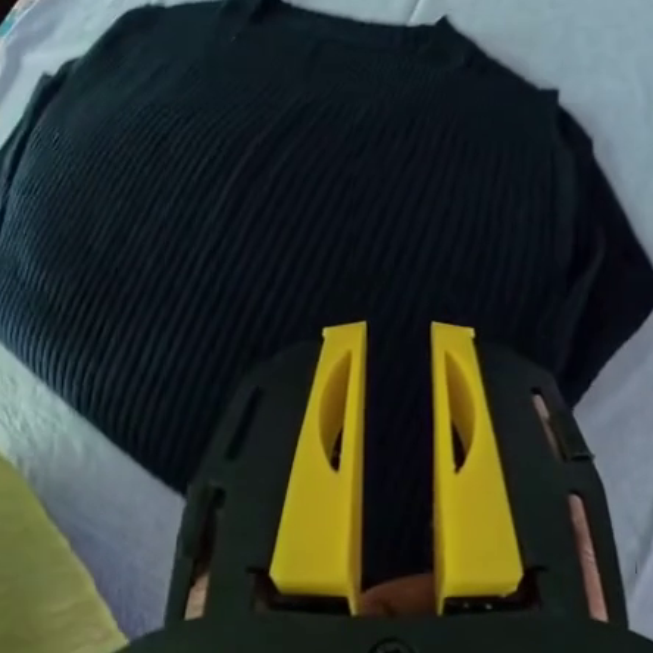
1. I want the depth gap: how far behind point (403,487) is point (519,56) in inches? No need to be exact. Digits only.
3
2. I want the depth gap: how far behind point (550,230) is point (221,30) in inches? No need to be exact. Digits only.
4
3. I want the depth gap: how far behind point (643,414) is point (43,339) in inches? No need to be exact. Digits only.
3
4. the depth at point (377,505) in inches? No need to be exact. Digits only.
9
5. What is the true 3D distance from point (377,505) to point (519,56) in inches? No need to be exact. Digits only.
15
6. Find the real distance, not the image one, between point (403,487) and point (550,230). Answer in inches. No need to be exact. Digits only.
8
